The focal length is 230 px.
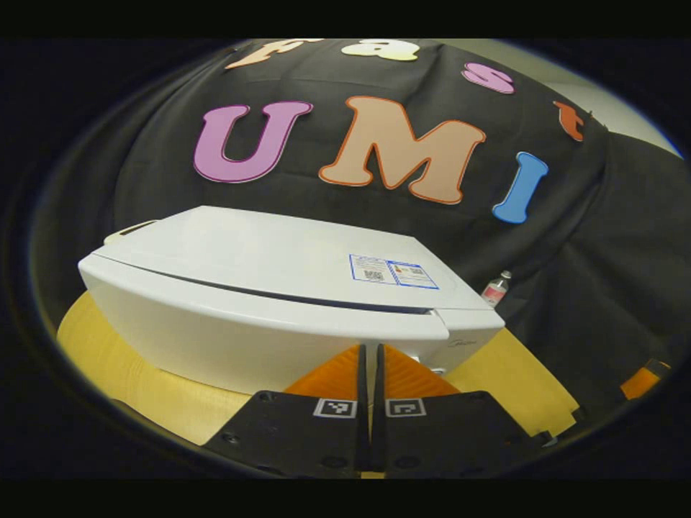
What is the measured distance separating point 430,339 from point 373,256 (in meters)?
0.140

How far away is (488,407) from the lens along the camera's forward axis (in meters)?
0.058

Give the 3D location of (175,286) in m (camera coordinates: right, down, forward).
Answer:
(-0.126, 0.022, 0.135)

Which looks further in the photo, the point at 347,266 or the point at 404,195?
the point at 404,195

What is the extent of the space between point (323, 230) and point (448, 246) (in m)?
0.410

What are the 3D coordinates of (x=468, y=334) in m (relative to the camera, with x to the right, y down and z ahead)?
(0.105, 0.076, 0.169)

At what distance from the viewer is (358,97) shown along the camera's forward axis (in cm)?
41.1

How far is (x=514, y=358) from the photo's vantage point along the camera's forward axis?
0.413m

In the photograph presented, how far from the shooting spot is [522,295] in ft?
2.320

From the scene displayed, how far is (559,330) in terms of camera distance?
552mm

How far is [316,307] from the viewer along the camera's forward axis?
0.155 m

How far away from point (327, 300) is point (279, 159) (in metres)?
0.440

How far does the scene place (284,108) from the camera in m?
0.413

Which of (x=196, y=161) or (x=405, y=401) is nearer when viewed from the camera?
(x=405, y=401)

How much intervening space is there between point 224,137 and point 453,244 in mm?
687

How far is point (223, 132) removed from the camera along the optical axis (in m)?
0.424

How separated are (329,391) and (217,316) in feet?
0.292

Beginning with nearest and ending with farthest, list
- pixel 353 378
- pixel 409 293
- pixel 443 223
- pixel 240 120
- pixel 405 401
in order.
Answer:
pixel 405 401 < pixel 353 378 < pixel 409 293 < pixel 240 120 < pixel 443 223

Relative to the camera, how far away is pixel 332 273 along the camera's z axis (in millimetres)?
206

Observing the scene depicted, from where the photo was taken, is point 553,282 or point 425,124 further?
point 553,282

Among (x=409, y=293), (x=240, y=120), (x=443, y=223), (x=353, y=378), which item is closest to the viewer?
(x=353, y=378)

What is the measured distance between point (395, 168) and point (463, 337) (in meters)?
0.450

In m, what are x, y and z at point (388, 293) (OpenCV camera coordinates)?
(0.036, 0.034, 0.191)
